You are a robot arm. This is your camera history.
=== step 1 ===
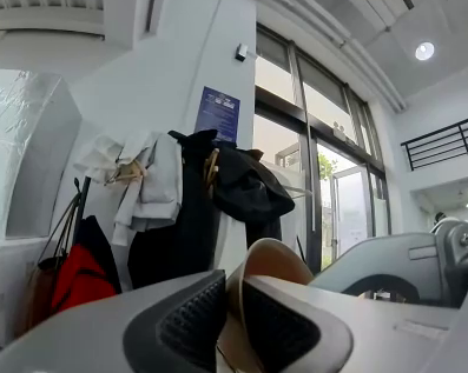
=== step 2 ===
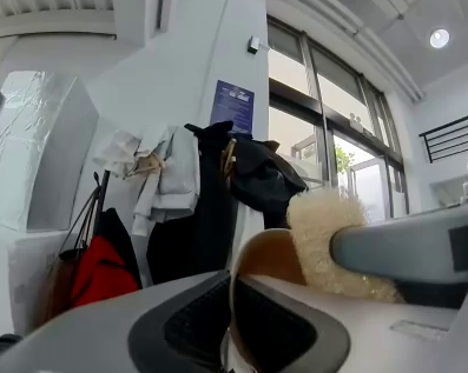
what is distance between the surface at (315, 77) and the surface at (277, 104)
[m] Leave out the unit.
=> 1.04
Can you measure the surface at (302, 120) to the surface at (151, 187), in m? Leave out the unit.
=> 2.16
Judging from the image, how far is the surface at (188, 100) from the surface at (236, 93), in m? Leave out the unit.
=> 0.38
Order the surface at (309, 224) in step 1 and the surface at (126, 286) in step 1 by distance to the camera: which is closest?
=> surface at (126, 286) in step 1
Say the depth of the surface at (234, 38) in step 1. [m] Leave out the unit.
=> 1.57
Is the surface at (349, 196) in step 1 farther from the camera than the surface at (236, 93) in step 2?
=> yes
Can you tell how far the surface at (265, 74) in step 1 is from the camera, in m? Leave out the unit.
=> 2.31
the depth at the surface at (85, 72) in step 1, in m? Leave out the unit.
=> 0.86
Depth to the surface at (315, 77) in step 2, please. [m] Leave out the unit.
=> 2.30
